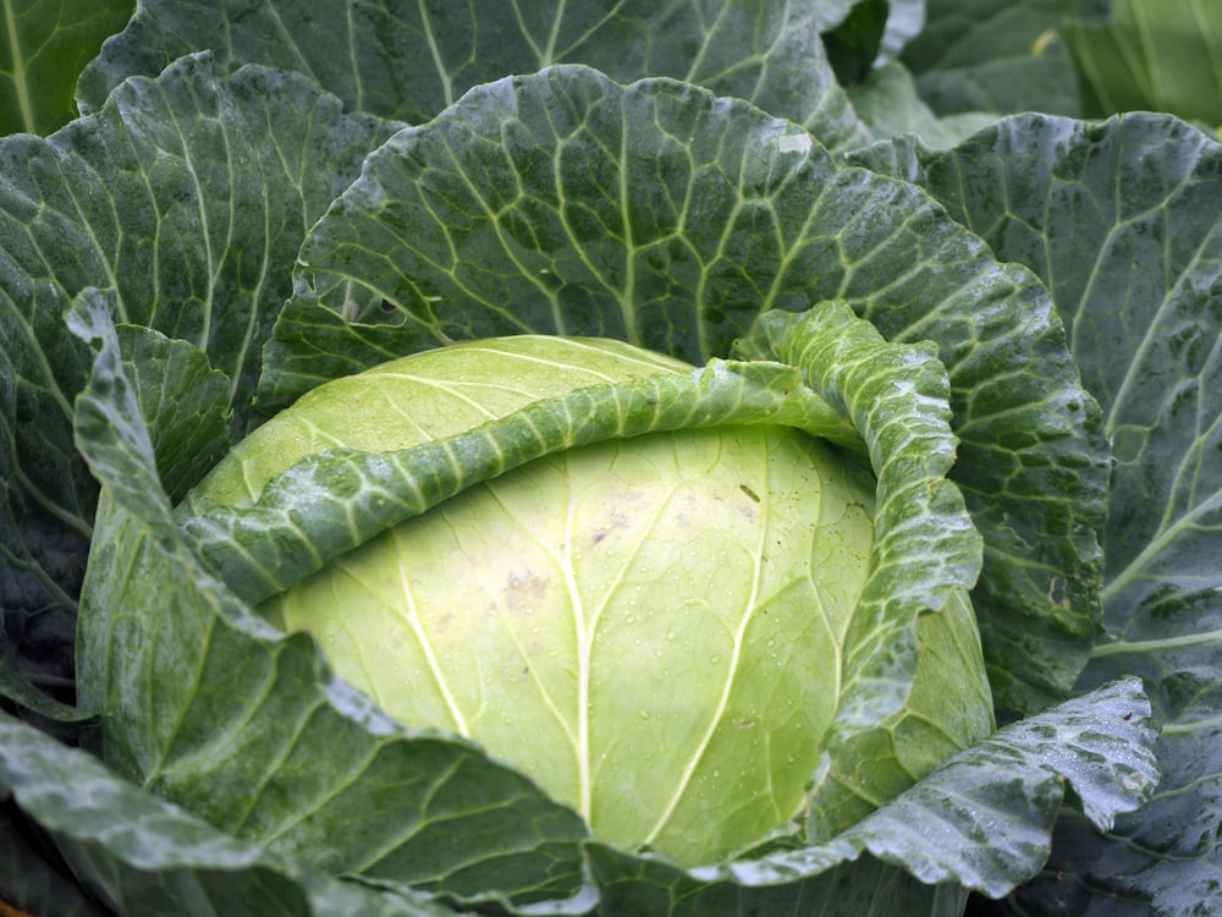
(1) am i right that the cabbage is further from camera than the outer cabbage leaf at pixel (700, 281)
Reply YES or NO.
Solution: NO
(2) Distance between the outer cabbage leaf at pixel (700, 281) and the cabbage at pixel (615, 597) please
Solution: 121 mm
(3) What distance is the point at (29, 449) from the camera at?
Solution: 486 mm
(4) Can you tell me which is farther away, the point at (677, 769) or the point at (1067, 642)?
Solution: The point at (1067, 642)
(5) Where along the depth axis is the point at (325, 605), counting from the camera?
Solution: 445 mm
